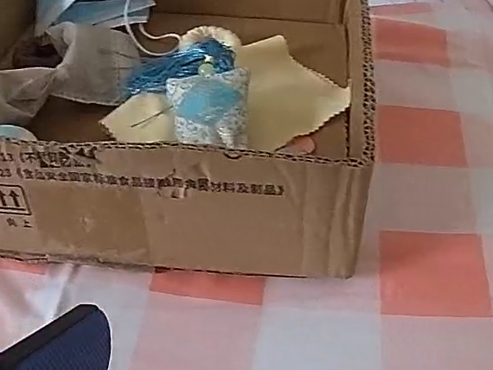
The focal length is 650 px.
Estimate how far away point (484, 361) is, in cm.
27.7
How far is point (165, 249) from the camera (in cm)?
28.8
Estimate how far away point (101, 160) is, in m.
0.252
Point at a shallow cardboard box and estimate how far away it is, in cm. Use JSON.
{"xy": [69, 194], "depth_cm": 26.5}
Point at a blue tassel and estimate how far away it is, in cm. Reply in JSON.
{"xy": [150, 78], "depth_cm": 36.7}
